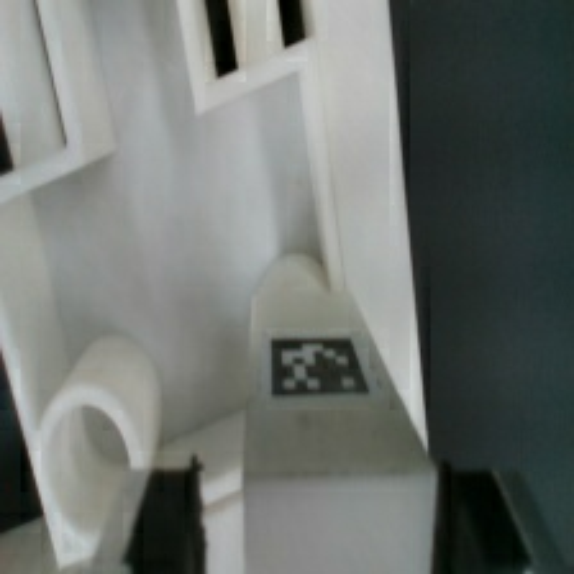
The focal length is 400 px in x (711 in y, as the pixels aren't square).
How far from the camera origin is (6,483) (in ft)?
0.520

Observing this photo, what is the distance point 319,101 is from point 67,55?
73mm

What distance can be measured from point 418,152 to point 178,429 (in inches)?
4.39

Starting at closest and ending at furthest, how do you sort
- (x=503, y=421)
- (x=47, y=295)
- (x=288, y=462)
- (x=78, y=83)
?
(x=288, y=462), (x=78, y=83), (x=47, y=295), (x=503, y=421)

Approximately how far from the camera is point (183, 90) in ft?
0.471

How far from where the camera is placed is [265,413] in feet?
0.266

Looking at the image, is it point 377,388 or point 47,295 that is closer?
point 377,388

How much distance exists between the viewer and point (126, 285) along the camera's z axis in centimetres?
15.2

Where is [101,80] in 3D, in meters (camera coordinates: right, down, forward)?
(-0.065, -0.039, 0.138)

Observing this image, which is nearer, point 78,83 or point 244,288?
point 78,83

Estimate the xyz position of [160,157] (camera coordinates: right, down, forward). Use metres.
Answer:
(-0.047, -0.025, 0.146)

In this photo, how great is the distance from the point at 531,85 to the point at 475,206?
0.032 meters

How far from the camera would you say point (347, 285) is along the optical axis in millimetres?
128

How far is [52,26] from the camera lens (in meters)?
0.112

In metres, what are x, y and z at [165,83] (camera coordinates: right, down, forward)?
(-0.044, -0.039, 0.143)

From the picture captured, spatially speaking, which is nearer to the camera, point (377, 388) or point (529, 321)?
point (377, 388)

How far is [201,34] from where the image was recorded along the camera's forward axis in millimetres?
126

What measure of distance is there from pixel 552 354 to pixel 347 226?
105 mm

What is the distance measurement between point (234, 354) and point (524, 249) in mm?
117

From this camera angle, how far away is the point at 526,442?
0.572 feet

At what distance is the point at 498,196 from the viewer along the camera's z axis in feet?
0.517

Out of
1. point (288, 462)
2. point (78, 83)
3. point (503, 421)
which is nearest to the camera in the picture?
point (288, 462)

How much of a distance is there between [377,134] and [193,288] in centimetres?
7.6
